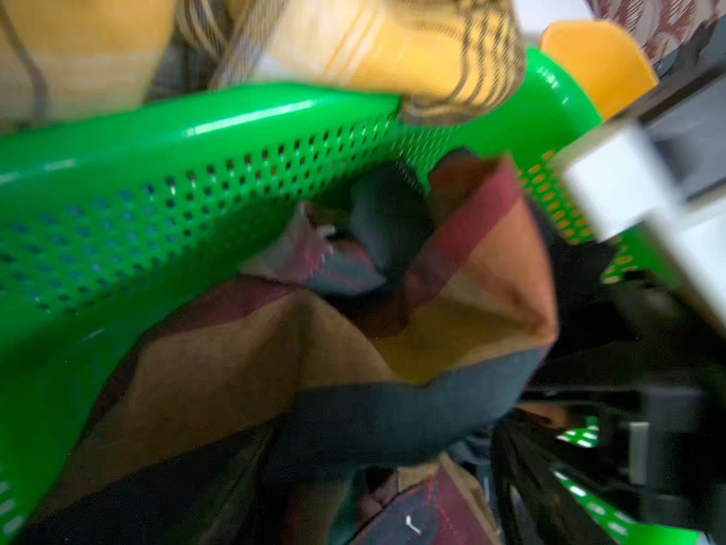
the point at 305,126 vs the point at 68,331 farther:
point at 68,331
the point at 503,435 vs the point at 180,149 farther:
point at 180,149
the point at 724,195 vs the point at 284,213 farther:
point at 284,213
